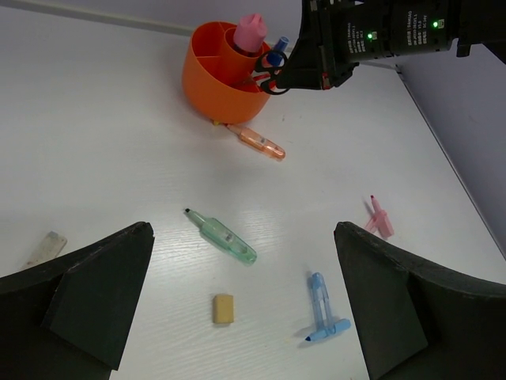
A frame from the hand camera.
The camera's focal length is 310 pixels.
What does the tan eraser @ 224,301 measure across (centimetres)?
2.4 centimetres
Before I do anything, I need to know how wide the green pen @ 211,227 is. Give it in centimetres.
2.6 centimetres
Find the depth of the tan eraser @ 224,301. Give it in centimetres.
38.1 centimetres
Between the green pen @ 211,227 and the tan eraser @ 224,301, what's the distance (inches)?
3.8 inches
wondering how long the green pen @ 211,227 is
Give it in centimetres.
11.5 centimetres
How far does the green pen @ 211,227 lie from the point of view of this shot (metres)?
0.414 metres
